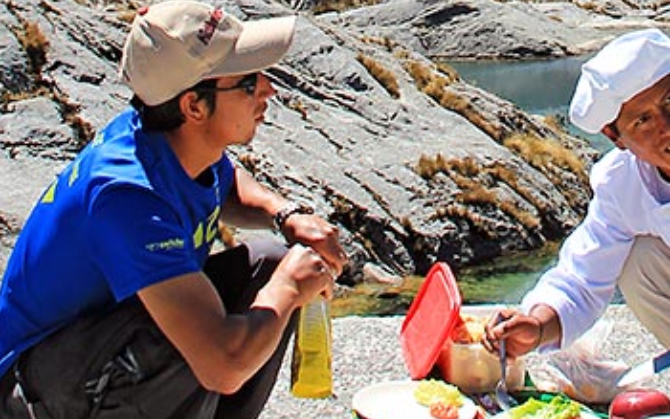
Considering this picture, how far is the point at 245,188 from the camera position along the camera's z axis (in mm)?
4781

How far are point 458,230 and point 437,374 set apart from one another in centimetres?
754

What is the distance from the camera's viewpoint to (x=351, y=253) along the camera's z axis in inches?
486

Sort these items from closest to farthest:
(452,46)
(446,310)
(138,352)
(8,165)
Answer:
(138,352) → (446,310) → (8,165) → (452,46)

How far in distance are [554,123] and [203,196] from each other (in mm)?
14101

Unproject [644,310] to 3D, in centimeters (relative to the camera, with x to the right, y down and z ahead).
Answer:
(101, 33, 515)

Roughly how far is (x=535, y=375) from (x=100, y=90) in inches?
310

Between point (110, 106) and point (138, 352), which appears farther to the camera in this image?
point (110, 106)

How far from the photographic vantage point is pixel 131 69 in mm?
3938

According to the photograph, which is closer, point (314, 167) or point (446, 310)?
point (446, 310)

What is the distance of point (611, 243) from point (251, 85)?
60.6 inches

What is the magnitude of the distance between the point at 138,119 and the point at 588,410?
2072 mm

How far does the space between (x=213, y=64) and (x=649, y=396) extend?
1322 mm

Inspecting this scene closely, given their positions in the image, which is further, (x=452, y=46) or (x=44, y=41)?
(x=452, y=46)

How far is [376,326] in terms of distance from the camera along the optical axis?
6754 millimetres

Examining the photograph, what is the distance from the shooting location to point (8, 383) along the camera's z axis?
13.6ft

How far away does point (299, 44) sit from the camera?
1546cm

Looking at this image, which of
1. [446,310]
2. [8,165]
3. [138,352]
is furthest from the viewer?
[8,165]

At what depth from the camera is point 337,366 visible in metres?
6.20

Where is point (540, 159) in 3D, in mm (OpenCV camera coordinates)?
(1970, -481, 15291)

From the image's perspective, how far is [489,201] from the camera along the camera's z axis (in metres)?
13.7

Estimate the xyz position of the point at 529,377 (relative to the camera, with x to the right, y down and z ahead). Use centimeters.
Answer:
(72, 63, 590)

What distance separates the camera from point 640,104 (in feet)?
14.8
